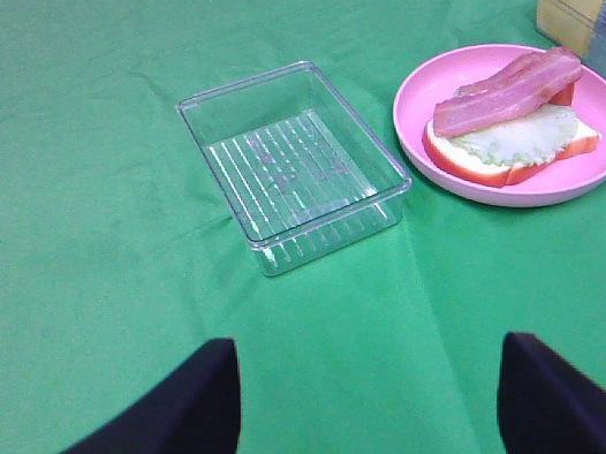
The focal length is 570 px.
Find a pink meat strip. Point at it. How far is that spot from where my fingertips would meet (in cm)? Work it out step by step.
Where the fingertips would meet: at (366, 375), depth ≈ 12.1 cm
Pink meat strip: at (513, 95), depth ≈ 50.1 cm
Forward = object depth - fingertip depth = 50.1 - 12.1 = 38.0 cm
Right of the fingertips ≈ 12.9 cm
Down from the fingertips ≈ -14.7 cm
Distance = √(forward² + right² + down²) = √(38.0² + 12.9² + (-14.7)²) = 42.7 cm
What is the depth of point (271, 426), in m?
0.36
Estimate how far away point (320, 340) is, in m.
0.40
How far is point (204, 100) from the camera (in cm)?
51.3
